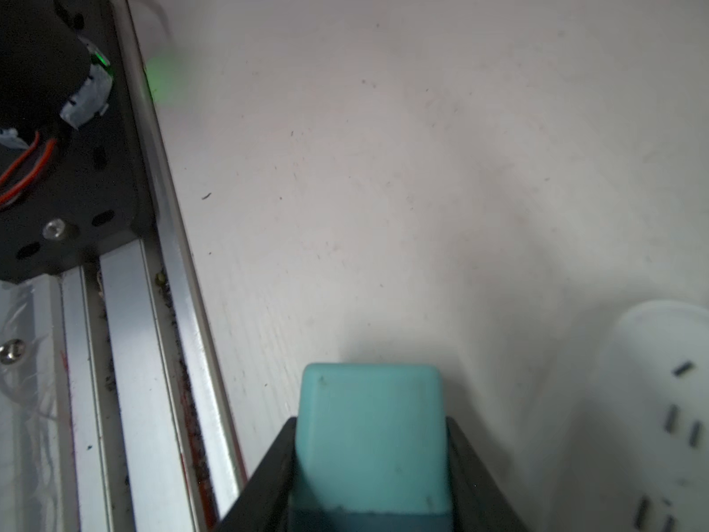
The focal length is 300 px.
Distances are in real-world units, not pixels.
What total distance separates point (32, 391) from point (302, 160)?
15.1cm

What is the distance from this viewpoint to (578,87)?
15.1cm

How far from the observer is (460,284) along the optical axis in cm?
12.7

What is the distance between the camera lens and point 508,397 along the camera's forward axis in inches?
4.39

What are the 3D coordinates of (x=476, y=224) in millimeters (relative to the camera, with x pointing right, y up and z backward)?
(57, 18, -135)

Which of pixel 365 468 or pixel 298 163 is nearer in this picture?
pixel 365 468

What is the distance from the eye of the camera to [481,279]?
127mm

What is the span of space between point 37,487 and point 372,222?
0.17 metres

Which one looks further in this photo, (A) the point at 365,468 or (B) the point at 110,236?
(B) the point at 110,236

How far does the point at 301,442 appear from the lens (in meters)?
0.08

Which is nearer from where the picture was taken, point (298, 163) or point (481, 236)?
point (481, 236)

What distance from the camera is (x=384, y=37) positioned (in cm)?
17.8

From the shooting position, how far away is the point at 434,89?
0.16 meters

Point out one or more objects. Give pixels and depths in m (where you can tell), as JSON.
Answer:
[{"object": "white square socket", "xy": [693, 414]}, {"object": "teal plug", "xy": [368, 429], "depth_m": 0.079}]

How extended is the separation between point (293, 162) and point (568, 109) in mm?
146

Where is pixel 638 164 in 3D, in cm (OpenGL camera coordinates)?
(13.6, 4.5, -13.4)

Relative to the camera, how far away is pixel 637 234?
124 mm

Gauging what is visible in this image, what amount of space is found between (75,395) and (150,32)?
0.21 meters
